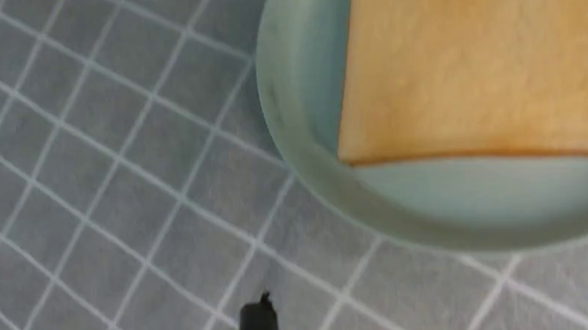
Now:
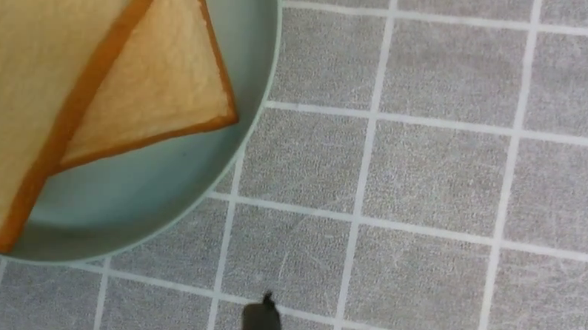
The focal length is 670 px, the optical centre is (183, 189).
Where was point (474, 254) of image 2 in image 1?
out of view
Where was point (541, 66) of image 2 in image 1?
out of view
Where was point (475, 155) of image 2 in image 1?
out of view
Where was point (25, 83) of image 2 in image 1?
[508, 61]
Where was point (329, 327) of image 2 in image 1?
out of view
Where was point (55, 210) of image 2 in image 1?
[462, 197]
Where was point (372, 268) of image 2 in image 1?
out of view
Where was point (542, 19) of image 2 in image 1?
out of view
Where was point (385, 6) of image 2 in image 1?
out of view
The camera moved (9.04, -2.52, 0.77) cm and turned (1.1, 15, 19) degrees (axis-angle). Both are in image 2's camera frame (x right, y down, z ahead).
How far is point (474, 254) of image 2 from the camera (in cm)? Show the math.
Same point in image 1: out of view, so can't triangulate
Estimated depth ≈ 23.8 cm
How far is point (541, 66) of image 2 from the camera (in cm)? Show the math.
Same point in image 1: out of view, so can't triangulate
Estimated depth ≈ 23.6 cm
